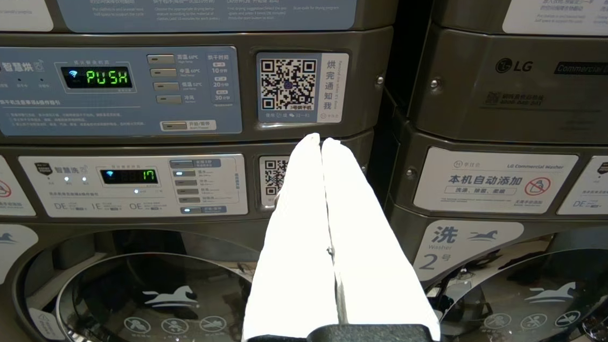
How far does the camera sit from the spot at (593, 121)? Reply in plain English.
The spot at (593, 121) appears at a camera distance of 43.7 cm.
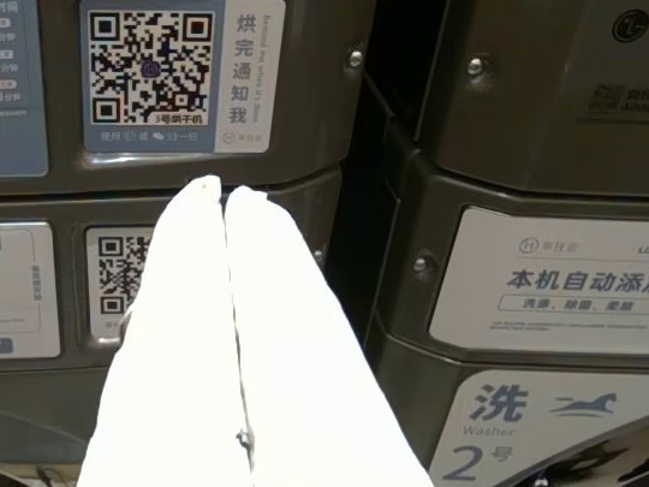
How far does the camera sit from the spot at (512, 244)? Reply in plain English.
The spot at (512, 244) appears at a camera distance of 50.2 cm.
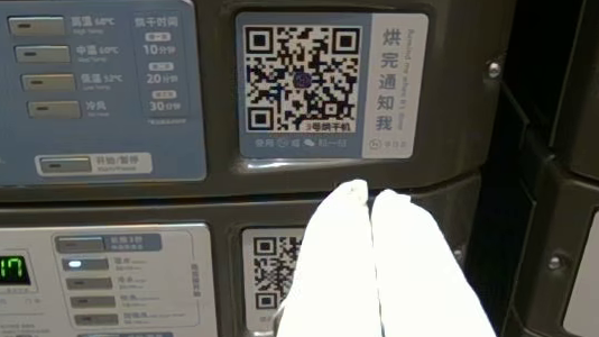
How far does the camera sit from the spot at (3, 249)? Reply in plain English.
The spot at (3, 249) appears at a camera distance of 44.3 cm.
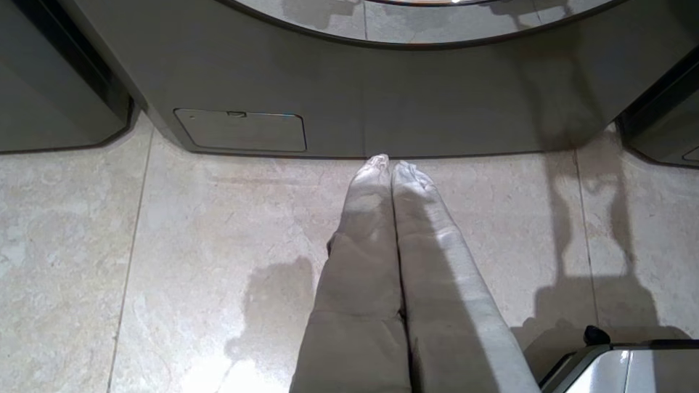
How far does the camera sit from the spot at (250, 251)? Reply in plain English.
The spot at (250, 251) appears at a camera distance of 69.6 cm.
